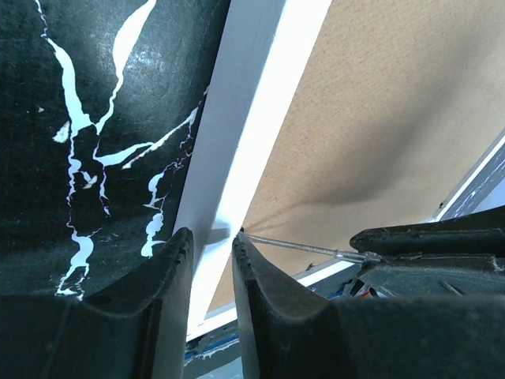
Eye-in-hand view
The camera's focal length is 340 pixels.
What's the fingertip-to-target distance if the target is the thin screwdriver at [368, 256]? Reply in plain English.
Measured from the fingertips, the thin screwdriver at [368, 256] is 8.6 centimeters away.
